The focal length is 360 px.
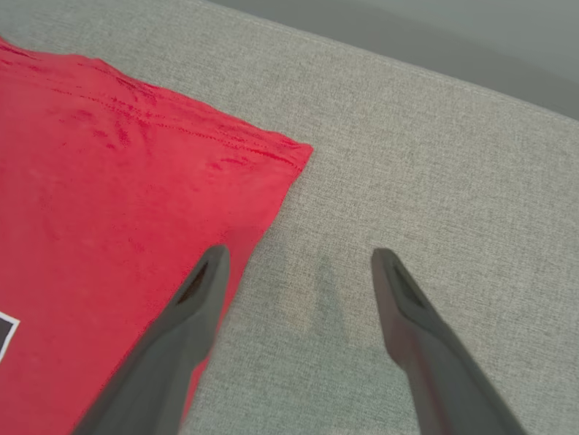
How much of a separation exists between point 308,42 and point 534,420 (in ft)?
0.878

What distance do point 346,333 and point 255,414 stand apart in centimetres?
6.5

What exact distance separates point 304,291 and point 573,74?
38.8cm

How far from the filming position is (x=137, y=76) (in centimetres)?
21.8

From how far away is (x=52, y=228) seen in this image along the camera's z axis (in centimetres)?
19.7

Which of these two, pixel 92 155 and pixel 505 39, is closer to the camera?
pixel 92 155

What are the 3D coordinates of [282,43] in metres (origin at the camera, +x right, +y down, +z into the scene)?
(-0.004, -0.113, 0.235)

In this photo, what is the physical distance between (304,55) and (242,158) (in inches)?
3.24

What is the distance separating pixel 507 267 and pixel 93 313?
239 millimetres

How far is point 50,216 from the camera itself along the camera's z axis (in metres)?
0.197

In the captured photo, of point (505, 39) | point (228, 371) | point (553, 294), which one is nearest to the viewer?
point (228, 371)

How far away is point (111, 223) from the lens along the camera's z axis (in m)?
0.199

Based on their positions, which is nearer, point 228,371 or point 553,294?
point 228,371

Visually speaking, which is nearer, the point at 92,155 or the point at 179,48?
the point at 92,155

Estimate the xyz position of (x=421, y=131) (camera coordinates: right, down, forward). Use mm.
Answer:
(83, -54, 229)

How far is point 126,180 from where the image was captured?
203 millimetres

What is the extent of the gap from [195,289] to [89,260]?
0.449 feet

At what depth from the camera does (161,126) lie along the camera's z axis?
0.690 ft

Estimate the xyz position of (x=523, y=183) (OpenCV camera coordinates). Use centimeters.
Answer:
(14.8, -2.2, 22.7)

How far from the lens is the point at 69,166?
202 millimetres

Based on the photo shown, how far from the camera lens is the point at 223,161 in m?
0.210

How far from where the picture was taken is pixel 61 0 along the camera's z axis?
0.227 metres

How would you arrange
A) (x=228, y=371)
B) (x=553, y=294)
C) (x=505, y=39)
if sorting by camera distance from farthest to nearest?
(x=505, y=39)
(x=553, y=294)
(x=228, y=371)
